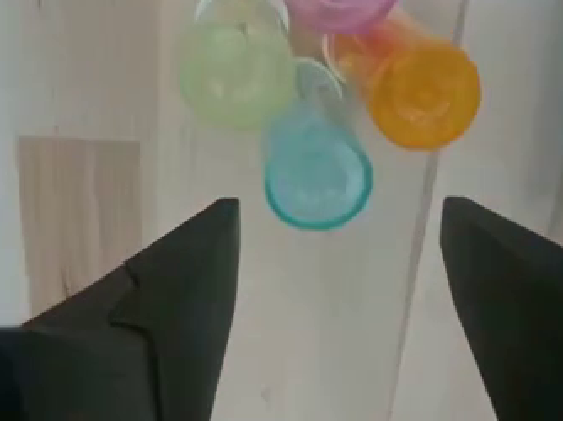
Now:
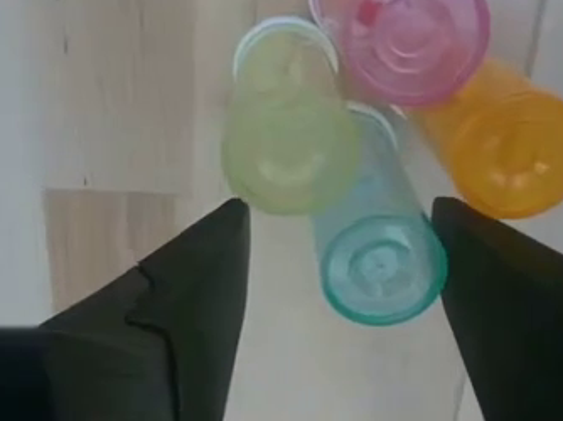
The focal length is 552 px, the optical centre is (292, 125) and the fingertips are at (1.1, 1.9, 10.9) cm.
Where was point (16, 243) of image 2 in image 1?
out of view
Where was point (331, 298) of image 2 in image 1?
[273, 206]
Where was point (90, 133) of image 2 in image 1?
[61, 84]
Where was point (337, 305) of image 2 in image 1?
[279, 212]
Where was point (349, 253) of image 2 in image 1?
[288, 164]
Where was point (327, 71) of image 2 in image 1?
[279, 28]
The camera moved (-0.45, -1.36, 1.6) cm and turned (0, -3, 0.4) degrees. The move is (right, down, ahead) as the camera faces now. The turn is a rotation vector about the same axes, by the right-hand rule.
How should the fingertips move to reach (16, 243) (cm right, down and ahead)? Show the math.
Same point in image 1: out of view, so can't triangulate
Depth ≈ 15.8 cm
Right of the camera = (x - centre x) * depth / focal length = (16 - 292) * 15.8 / 552 = -7.9 cm
Down from the camera = (y - centre y) * depth / focal length = (243 - 125) * 15.8 / 552 = 3.4 cm
From the fingertips = (right, down, depth) - fingertips = (-7.9, 3.4, 15.8) - (1.1, 1.9, 10.9) = (-9.0, 1.5, 4.9) cm
Would closing now pinch that exact spot? no
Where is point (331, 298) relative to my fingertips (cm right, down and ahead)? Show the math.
Same point in image 1: (273, 206)
Lens distortion: small
Corrected for the turn = (273, 206) rotated by (0, 3, -0.4) degrees = (302, 206)
Disparity in y = 206 - 298 = -92 px
Pixels from centre = 206 - 125 = 81 px
Depth = (focal length * move down - pixels from centre * move ahead) / disparity = (552 * (-1.36) - 81 * 1.6) / (-92) = (-750.72 - 129.6) / (-92) = -880.32 / (-92) = 9.6 cm
Right of the camera = (x - centre x) * depth / focal length = (331 - 292) * 9.6 / 552 = 0.7 cm
Down from the camera = (y - centre y) * depth / focal length = (298 - 125) * 9.6 / 552 = 3.0 cm
From the fingertips = (right, down, depth) - fingertips = (0.7, 3.0, 9.6) - (1.1, 1.9, 10.9) = (-0.4, 1.1, -1.3) cm
Would closing now pinch that exact spot? yes
